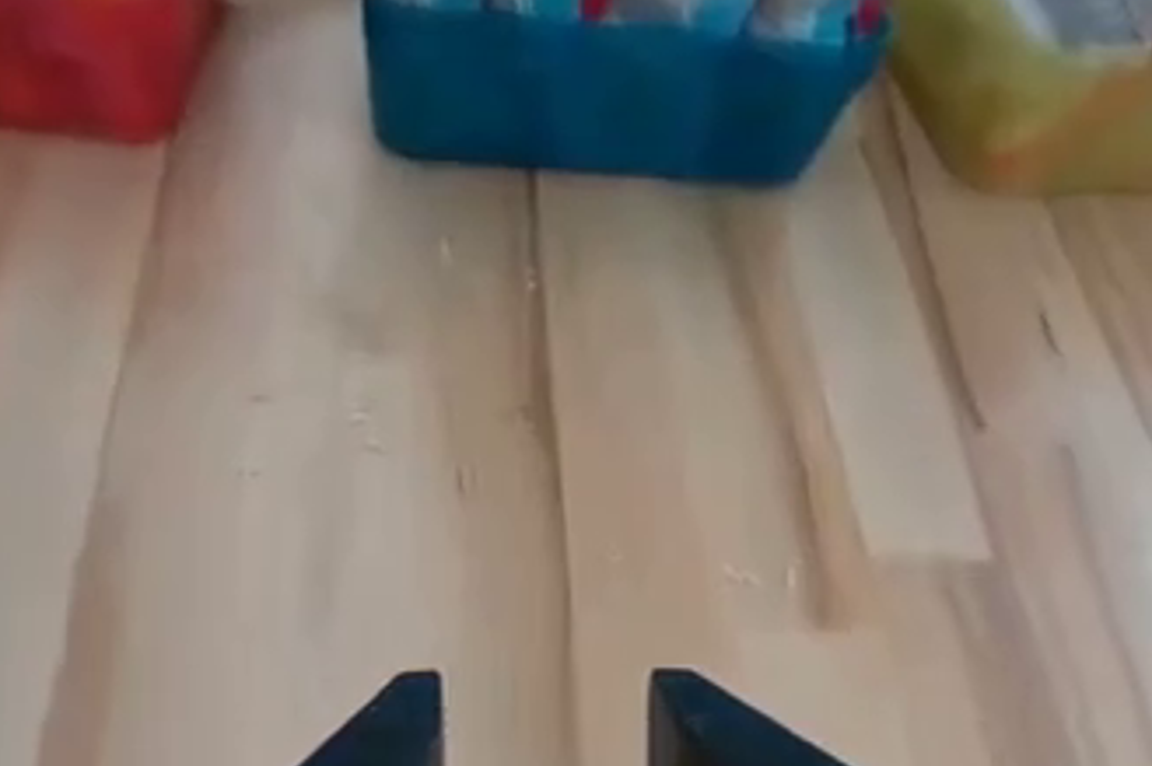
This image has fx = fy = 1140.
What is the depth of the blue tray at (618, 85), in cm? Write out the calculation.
Real size ≈ 16.8 cm
Edge pixels: (370, 75), (842, 107)
Size in pixels = √((842 − 370)² + (107 − 75)²) = 473 px
Depth = focal length × real size / size in pixels = 1140 × 16.8 / 473 = 40.5 cm
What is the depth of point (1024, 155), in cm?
43.7
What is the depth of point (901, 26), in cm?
46.8
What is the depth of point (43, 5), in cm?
37.0
